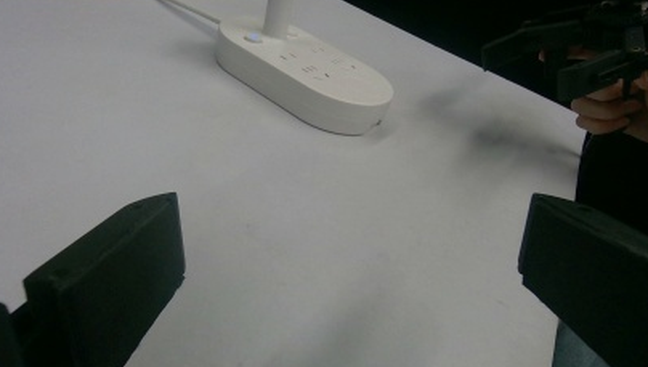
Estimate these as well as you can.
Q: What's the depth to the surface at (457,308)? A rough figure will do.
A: About 19 cm
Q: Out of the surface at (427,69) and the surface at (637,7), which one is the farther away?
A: The surface at (427,69)
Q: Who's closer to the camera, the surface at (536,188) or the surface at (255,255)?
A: The surface at (255,255)
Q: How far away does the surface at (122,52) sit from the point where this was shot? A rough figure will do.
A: About 29 cm
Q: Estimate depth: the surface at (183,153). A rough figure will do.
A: About 22 cm
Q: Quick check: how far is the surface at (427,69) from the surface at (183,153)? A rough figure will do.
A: About 37 cm
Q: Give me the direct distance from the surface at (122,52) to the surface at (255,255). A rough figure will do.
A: About 23 cm
